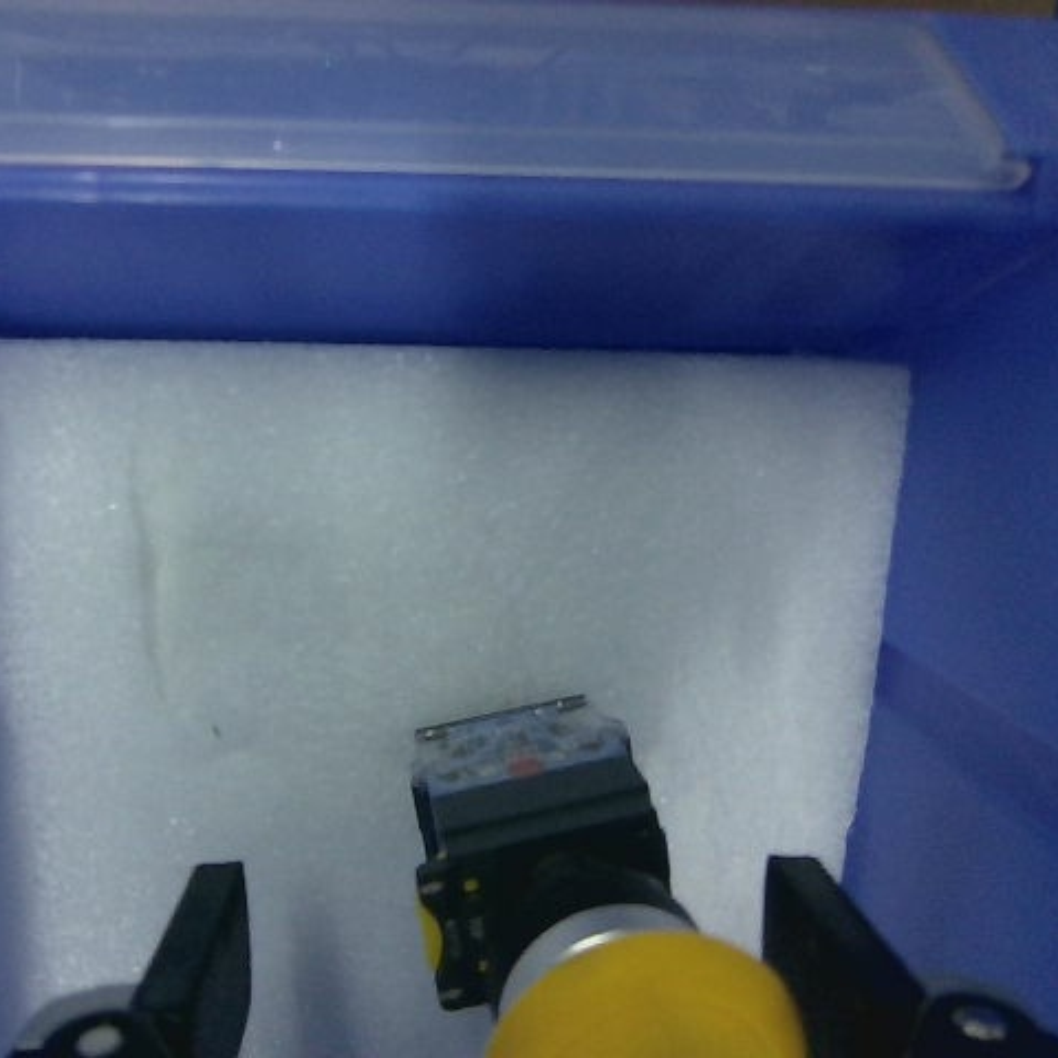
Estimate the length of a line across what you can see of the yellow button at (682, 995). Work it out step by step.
Real size: about 3.0 cm
Edge pixels: (523, 995), (787, 995)
Size in the image = 787 - 523 = 264 px
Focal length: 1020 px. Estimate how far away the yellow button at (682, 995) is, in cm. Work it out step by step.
Distance from the camera = focal length * real size / size in the image = 1020 * 3.0 / 264 = 11.6 cm
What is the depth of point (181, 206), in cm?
13.4
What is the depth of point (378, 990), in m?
0.197
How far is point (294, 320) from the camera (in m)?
0.168
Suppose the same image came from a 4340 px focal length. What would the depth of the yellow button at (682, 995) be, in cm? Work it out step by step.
Distance from the camera = focal length * real size / size in the image = 4340 * 3.0 / 264 = 49.3 cm
